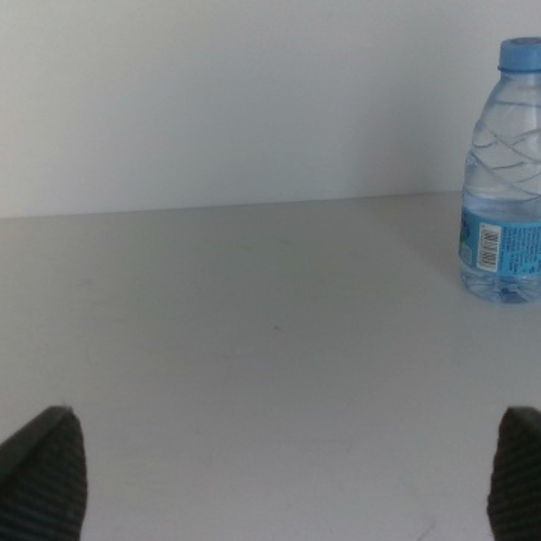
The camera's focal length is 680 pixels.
How much lateral travel brings the tool tip in line with the bottle at pixel (517, 185)? No need to be exact. -> 0.15 m right
How far sideways must you move the gripper to be aligned with the colourful label at pixel (511, 248)? No need to be exact. -> 0.15 m right
Tell me whether the jaws would still fall short of the bottle at pixel (517, 185) once pushed 0.2 m along their axis. Answer yes or no. -> yes
Ignoring left-right and up-down, how far ahead of the fingers along the gripper's axis is the colourful label at pixel (511, 248)? No need to be exact. -> approx. 0.30 m
